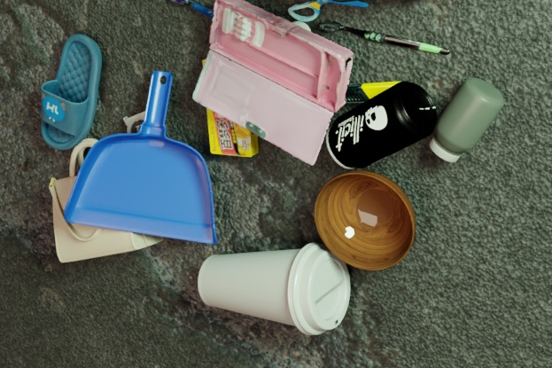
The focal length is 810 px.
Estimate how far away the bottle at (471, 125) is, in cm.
106.8
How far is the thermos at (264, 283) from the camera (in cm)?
124.3
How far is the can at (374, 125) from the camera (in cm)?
110.2
